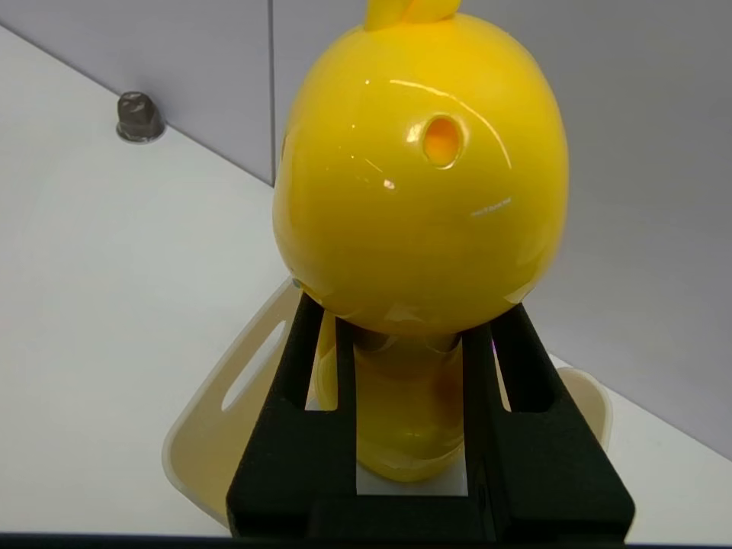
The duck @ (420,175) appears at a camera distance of 7.1 cm.
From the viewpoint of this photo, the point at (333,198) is 7.4 cm away.
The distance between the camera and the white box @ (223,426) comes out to 16.1 cm.
